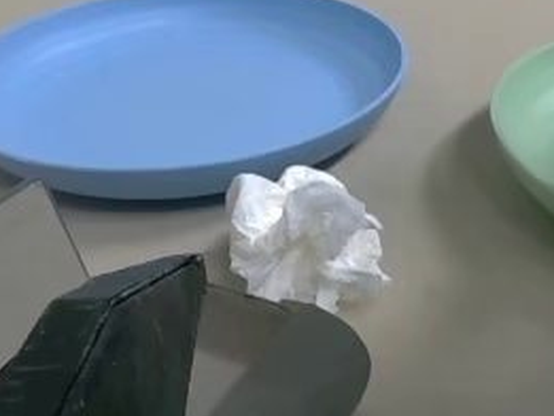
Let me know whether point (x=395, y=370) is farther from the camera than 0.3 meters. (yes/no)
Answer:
no
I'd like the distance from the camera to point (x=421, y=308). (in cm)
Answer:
around 24.5 centimeters
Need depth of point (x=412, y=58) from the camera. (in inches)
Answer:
around 15.5 inches
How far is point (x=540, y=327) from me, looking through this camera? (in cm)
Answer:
around 23.2 centimeters
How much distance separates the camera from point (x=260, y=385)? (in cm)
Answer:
around 18.7 centimeters
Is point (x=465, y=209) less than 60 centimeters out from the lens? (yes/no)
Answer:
yes
